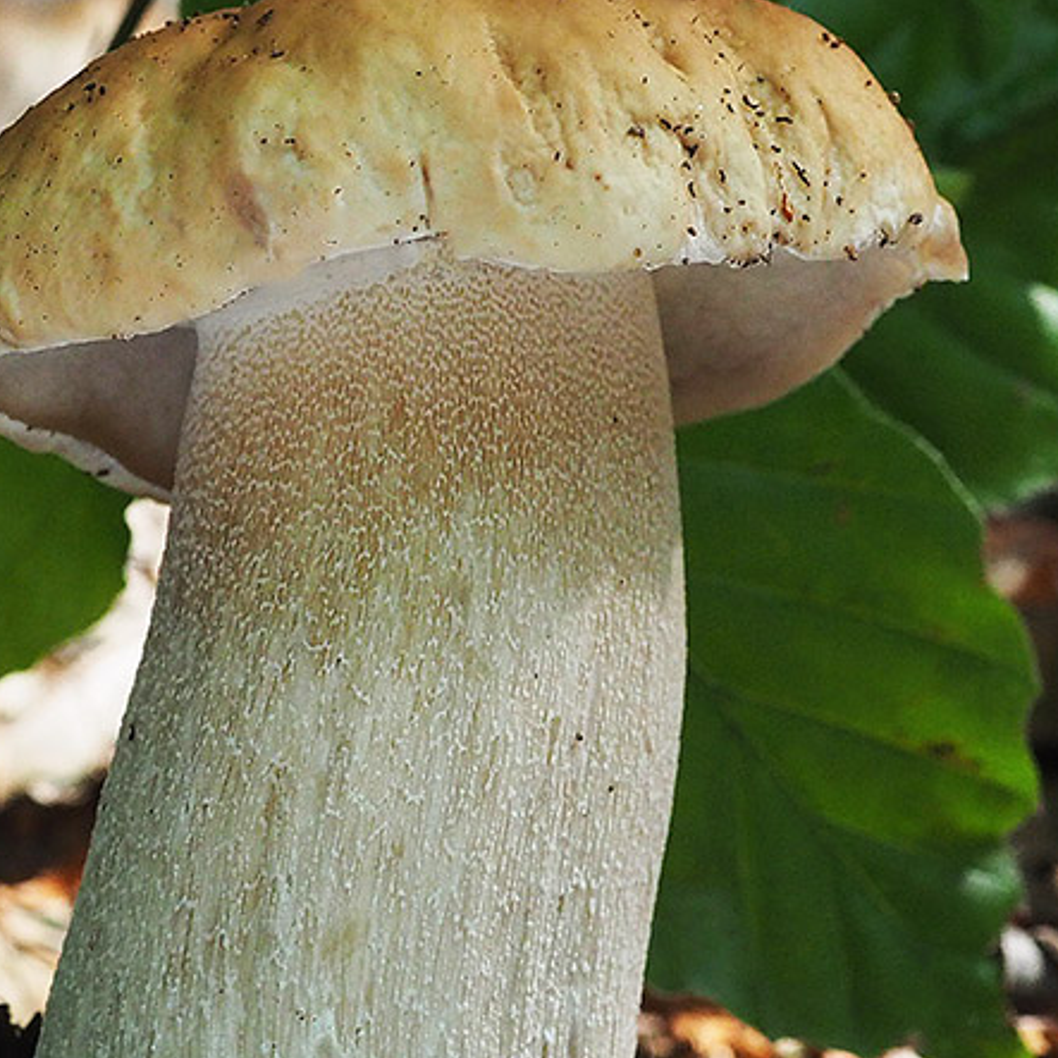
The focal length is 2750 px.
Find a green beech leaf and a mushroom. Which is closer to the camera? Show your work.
Green beech leaf: at (841, 739), depth ≈ 30.5 cm
Mushroom: at (390, 657), depth ≈ 23.9 cm
Compare the depths: 23.9 < 30.5
Answer: mushroom
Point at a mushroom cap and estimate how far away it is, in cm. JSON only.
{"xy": [440, 165], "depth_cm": 21.5}
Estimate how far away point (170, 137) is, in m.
0.221
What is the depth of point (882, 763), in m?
0.304
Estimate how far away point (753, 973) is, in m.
0.309
